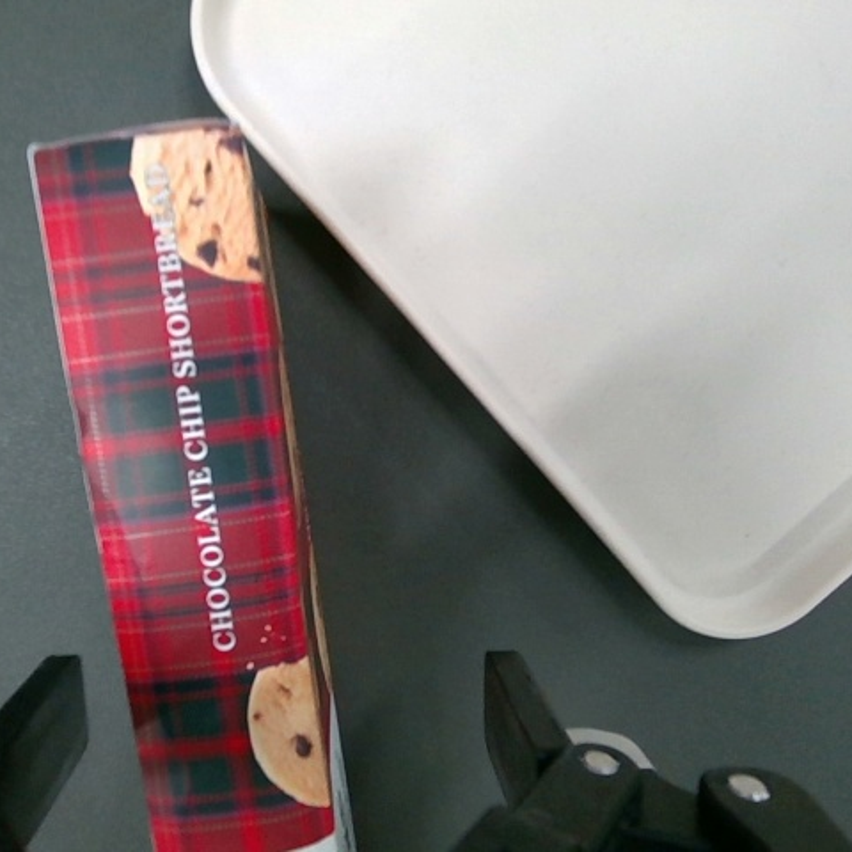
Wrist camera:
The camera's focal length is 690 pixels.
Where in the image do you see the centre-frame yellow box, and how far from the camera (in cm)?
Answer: No centre-frame yellow box in view, so I can't say.
What left/right and up/down correction puts the red cookie box near column 197, row 499 dead ahead of the jaws?
Answer: 1.3 cm to the left / 4.5 cm up.
